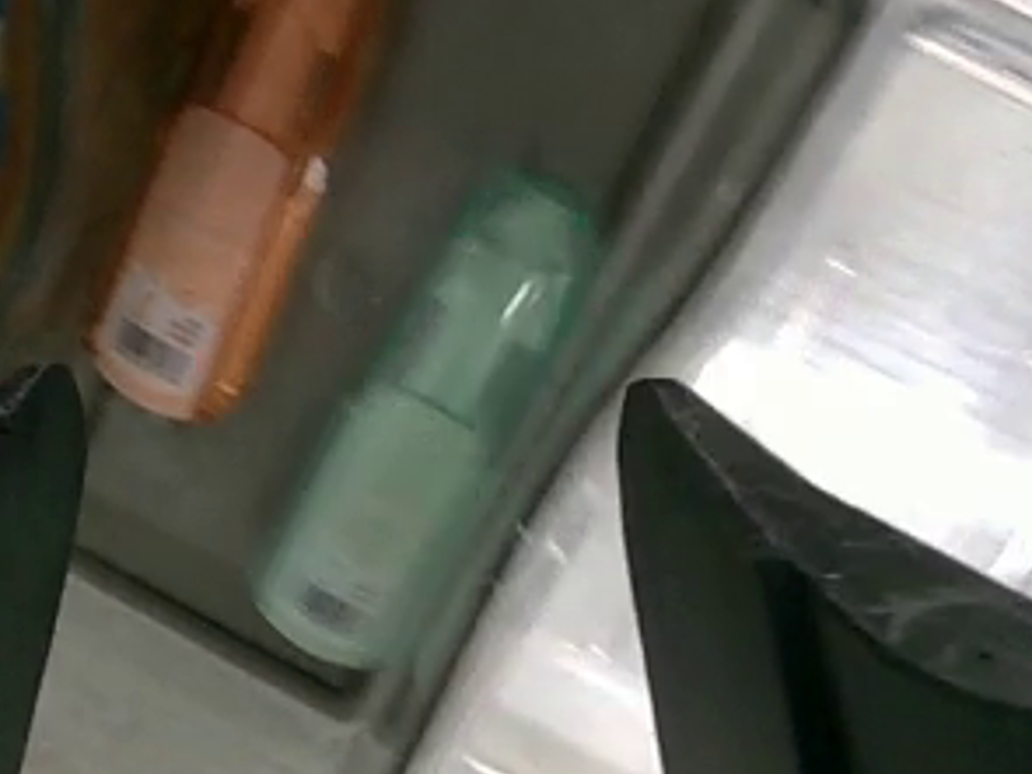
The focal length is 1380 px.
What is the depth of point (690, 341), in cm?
20.9
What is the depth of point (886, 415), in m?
0.205
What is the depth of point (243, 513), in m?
0.232
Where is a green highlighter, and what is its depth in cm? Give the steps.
Pixel: (393, 502)
Edges: (367, 381), (499, 460)
Apparent span = √((499 − 367)² + (460 − 381)²) = 154 px
Actual span ≈ 2.3 cm
Distance from the camera = focal length × actual span ÷ apparent span = 1380 × 2.3 ÷ 154 = 20.6 cm
